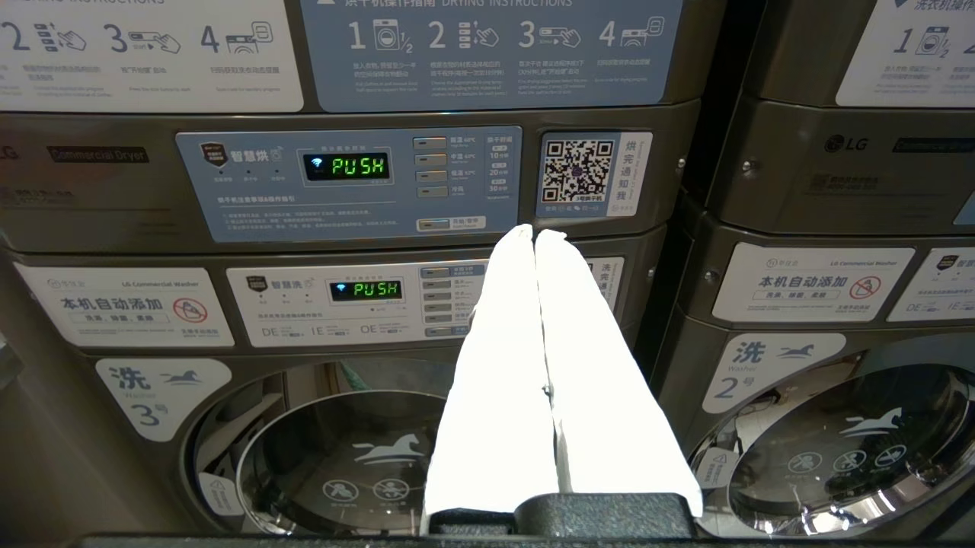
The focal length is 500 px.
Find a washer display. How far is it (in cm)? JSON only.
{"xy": [366, 289], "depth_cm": 50.6}
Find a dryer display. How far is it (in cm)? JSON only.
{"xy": [346, 165], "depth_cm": 42.6}
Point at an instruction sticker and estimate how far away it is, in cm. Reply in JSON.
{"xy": [491, 52], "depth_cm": 38.2}
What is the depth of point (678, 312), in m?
0.63
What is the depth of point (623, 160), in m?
0.46
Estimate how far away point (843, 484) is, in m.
0.84
